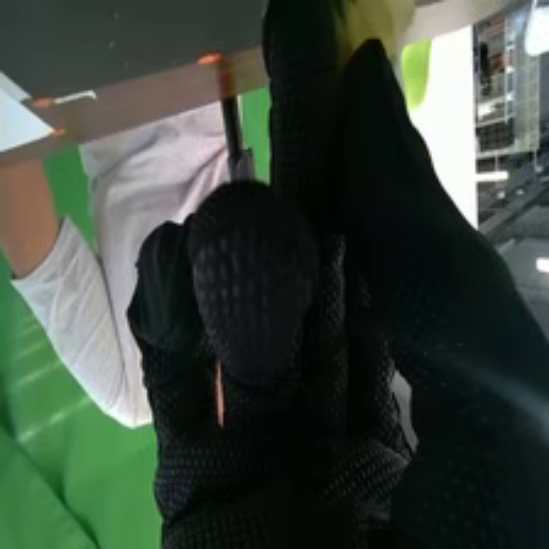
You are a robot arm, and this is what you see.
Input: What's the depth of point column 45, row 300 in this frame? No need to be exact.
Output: Its depth is about 47 centimeters.
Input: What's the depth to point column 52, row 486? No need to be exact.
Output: It's roughly 86 centimeters from the lens.
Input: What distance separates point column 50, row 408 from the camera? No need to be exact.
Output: I'd estimate 84 centimeters.
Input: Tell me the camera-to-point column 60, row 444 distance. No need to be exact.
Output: It's about 86 centimeters away.
